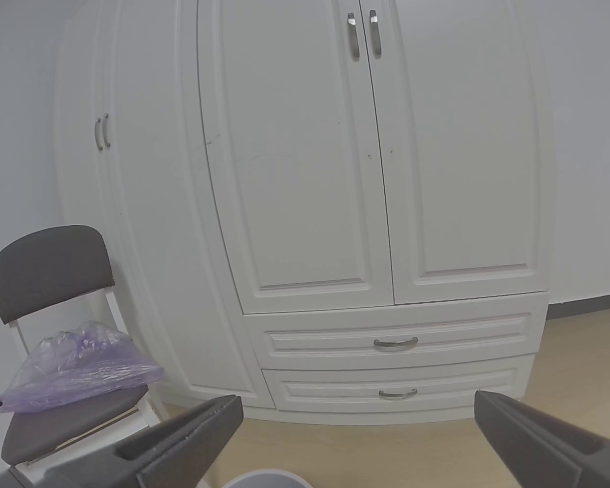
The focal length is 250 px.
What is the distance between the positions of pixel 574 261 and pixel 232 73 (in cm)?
156.4

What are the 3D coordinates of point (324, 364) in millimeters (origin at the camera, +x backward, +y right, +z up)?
(-637, 46, -325)

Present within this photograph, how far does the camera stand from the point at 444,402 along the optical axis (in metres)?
0.57

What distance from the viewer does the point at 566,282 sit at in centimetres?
82.8

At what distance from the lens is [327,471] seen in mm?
541

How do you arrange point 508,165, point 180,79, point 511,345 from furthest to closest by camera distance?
point 180,79 → point 511,345 → point 508,165

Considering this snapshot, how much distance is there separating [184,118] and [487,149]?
0.70 meters

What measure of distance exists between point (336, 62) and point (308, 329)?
618 mm

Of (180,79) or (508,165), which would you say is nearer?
(508,165)

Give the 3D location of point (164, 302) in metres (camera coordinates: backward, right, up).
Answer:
(-0.752, -0.452, -0.173)

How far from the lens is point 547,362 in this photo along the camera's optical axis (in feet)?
2.10

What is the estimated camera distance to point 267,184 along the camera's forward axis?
0.57 m

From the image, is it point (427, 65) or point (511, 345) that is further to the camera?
point (511, 345)

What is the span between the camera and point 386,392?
0.61m

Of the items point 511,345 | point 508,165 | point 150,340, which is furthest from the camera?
point 150,340

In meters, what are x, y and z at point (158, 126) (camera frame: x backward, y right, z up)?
(-0.619, -0.399, 0.316)

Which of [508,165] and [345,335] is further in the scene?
[345,335]

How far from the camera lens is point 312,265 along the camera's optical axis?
1.921 feet

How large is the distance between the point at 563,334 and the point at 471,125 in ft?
3.74

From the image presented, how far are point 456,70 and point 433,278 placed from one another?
17.80 inches

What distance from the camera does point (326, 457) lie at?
59.2cm

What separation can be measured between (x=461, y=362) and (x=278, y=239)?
1.843ft

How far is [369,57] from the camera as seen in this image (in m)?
0.45
